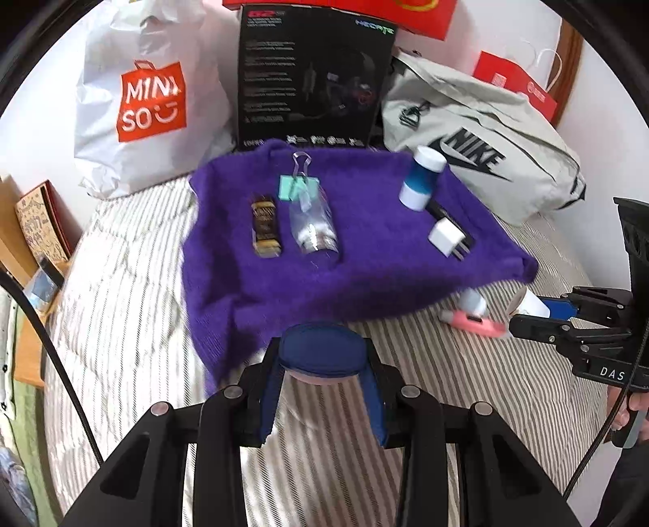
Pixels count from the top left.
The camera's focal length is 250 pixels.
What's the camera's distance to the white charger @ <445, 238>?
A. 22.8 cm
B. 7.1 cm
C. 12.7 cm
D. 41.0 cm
A.
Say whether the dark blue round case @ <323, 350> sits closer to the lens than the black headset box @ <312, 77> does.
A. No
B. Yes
B.
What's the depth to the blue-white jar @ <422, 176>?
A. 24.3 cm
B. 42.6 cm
A.
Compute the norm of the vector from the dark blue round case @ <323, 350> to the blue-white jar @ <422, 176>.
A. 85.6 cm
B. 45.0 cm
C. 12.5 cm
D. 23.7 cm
D.
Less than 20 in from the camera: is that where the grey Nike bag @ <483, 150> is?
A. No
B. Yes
B.
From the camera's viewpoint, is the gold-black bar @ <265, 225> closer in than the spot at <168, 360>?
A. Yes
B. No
B.
